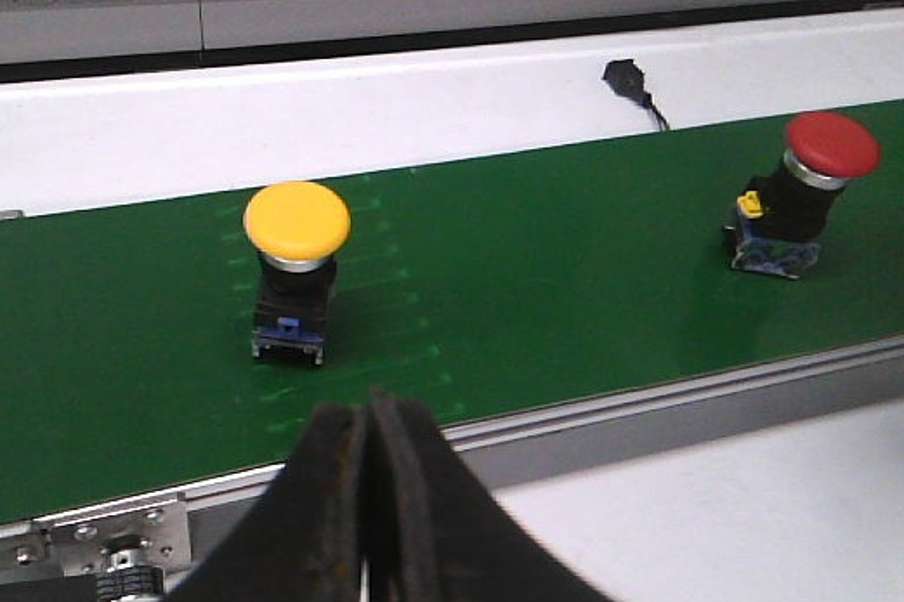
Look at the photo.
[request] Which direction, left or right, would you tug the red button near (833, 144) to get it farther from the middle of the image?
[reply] Right
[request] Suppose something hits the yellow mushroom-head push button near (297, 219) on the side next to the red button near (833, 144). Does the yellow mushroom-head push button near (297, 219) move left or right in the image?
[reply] Left
